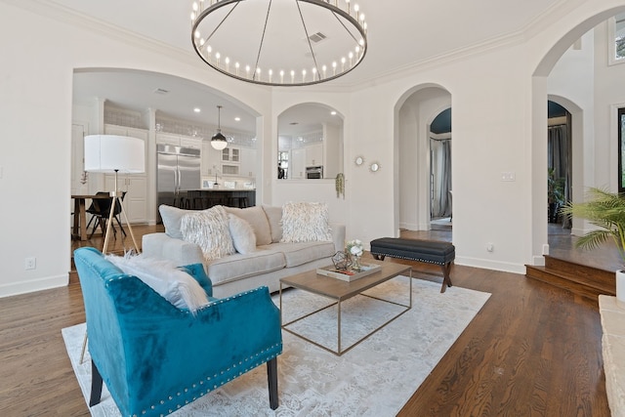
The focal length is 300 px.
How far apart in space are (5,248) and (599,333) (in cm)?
533

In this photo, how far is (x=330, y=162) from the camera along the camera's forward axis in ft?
31.0

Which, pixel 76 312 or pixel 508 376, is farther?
pixel 76 312

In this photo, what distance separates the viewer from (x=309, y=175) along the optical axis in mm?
9984

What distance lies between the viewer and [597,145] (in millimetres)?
5246

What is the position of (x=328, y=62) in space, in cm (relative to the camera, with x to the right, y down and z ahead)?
(25, -228, 474)

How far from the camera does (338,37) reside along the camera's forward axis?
401 cm

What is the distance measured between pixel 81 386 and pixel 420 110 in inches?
284

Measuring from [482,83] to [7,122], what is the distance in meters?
5.69

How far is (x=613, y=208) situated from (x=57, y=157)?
5208 millimetres

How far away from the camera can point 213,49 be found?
4344 millimetres

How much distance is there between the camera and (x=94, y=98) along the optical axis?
6.75 metres

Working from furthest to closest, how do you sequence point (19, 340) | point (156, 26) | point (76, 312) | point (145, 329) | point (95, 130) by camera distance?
point (95, 130), point (156, 26), point (76, 312), point (19, 340), point (145, 329)

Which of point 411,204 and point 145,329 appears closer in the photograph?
point 145,329

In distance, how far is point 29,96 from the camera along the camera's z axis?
3193mm

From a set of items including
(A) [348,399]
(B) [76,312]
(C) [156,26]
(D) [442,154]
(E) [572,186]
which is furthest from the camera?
(D) [442,154]

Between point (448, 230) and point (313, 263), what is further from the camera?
point (448, 230)

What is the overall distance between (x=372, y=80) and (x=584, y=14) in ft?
9.45

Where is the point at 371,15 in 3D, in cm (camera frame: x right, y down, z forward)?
(68, -222, 350)

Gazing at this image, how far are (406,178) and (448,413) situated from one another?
20.6 ft

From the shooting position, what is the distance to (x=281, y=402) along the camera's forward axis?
1.53 metres

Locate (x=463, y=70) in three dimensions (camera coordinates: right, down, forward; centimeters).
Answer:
(222, -202, 447)

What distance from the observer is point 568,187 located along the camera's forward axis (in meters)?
6.65
